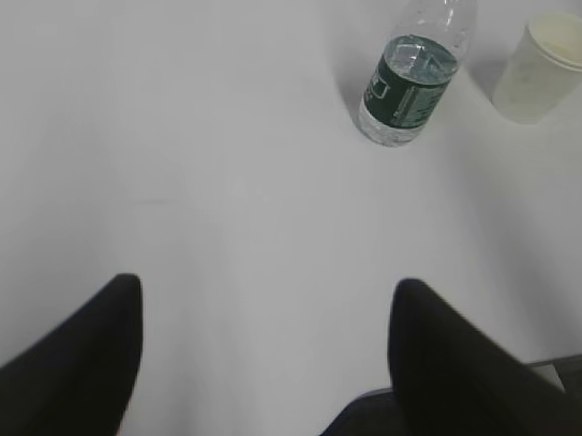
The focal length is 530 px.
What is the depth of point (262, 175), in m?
0.416
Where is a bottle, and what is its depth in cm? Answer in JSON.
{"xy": [417, 55], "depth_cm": 38.6}
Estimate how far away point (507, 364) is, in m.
0.084
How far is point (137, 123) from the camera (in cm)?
42.7
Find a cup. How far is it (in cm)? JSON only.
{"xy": [548, 66], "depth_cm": 44.7}
